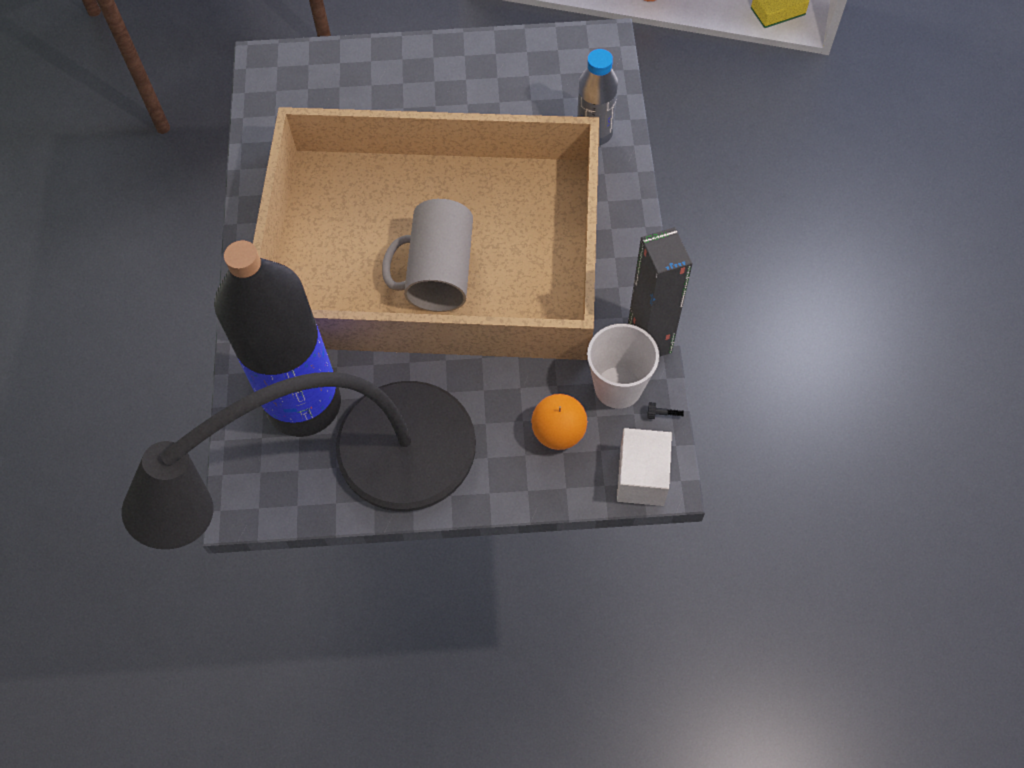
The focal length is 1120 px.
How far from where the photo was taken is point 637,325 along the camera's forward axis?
1.281 metres

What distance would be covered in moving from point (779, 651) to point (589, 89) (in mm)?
958

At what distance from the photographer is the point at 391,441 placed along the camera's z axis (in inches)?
49.37

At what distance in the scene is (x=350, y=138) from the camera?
1.430m

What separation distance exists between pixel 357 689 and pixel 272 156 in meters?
0.871

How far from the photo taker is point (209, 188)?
2.227 meters

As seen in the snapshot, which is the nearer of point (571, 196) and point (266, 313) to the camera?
point (266, 313)

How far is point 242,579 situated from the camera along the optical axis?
1865mm

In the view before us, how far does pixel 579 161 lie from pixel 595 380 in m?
0.347

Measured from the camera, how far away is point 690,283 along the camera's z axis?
6.918 feet

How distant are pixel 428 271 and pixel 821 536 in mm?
940

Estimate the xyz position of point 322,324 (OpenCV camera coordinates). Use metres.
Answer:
(-0.216, -0.068, 1.275)

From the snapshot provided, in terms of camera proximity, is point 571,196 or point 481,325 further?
point 571,196

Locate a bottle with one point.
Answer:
(275, 337)

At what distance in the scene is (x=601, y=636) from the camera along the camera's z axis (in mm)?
1812

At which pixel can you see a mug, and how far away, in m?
(435,256), 1.295 m

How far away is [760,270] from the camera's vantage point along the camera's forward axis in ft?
6.952

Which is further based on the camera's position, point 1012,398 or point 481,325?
point 1012,398

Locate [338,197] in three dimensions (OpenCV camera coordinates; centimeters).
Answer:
(-22.1, -23.7, 142.4)
